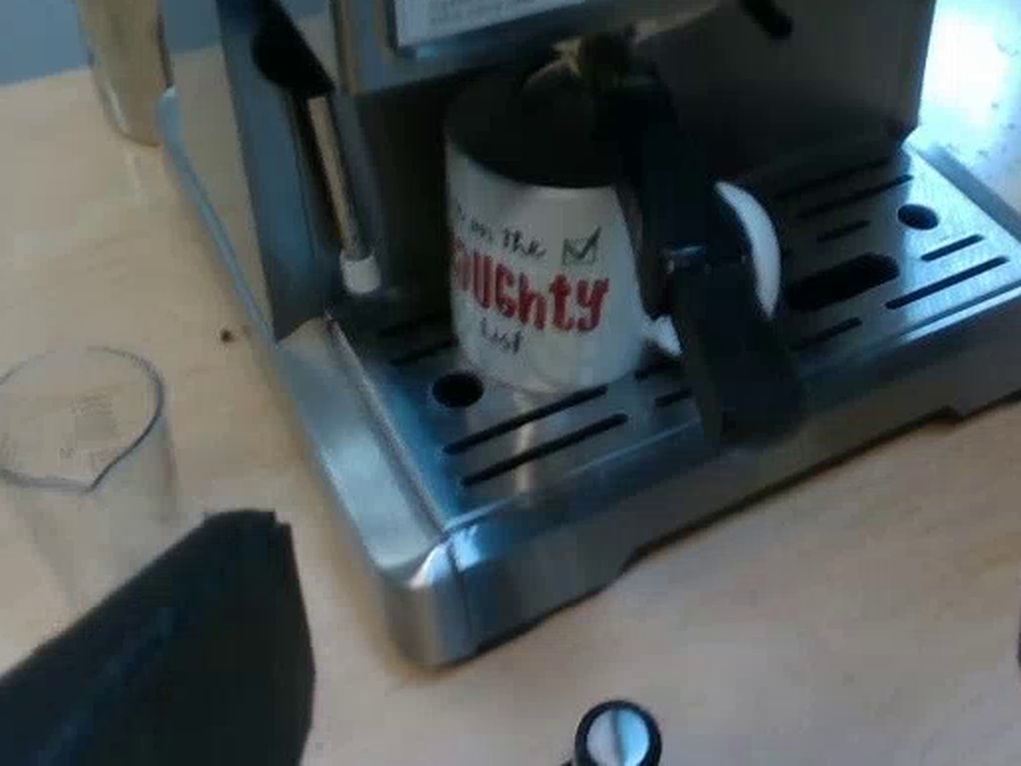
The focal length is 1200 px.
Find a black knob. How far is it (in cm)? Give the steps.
Pixel: (619, 735)
Edges: (577, 733), (659, 733)
Size in the image = 659 − 577 = 82 px
True size ≈ 2.3 cm
Depth = focal length × true size ÷ size in the image = 1200 × 2.3 ÷ 82 = 33.7 cm
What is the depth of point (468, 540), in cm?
39.2
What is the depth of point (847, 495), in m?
0.485
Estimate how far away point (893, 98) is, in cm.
55.6
